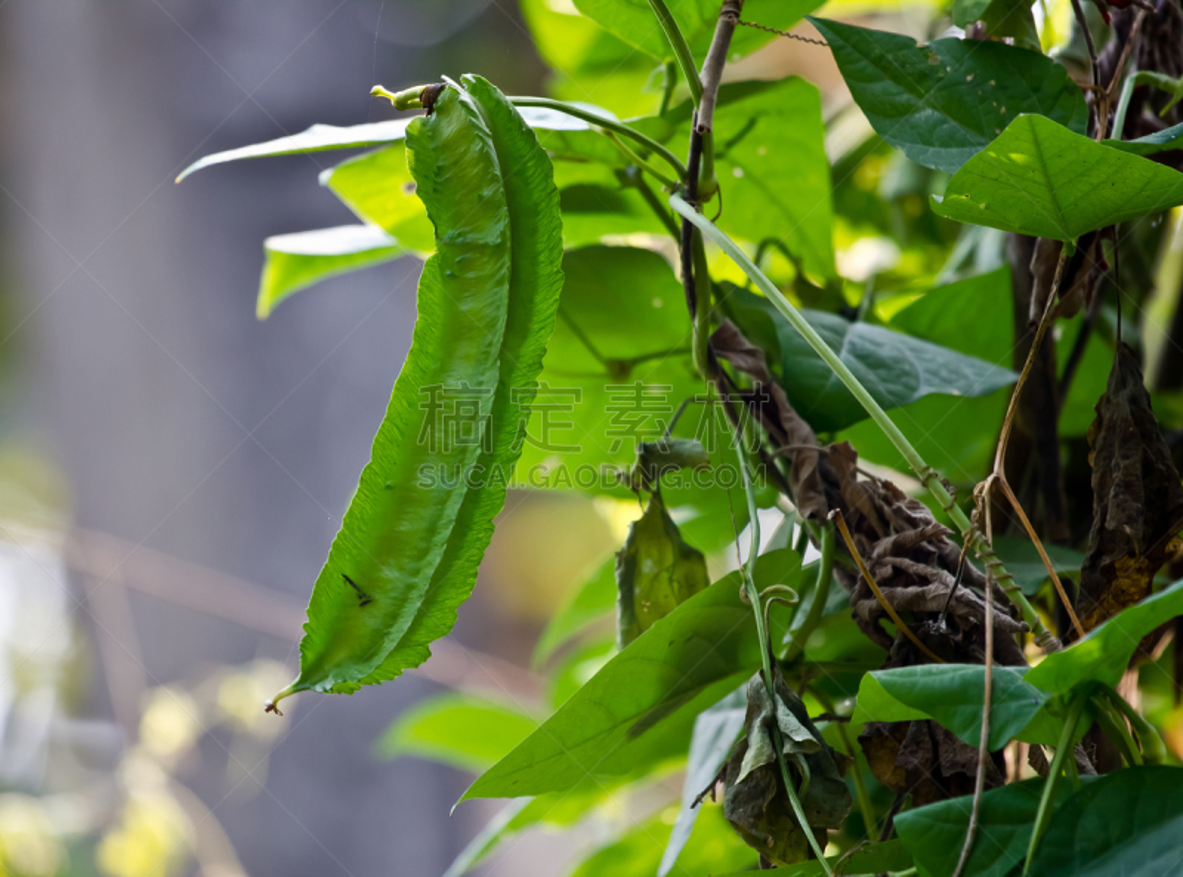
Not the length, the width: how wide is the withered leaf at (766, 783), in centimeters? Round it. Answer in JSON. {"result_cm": 3}
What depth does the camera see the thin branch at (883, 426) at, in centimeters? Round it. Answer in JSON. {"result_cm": 27}
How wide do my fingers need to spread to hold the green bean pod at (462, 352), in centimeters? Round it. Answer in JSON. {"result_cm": 3}
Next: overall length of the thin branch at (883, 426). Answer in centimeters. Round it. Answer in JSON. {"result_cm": 15}
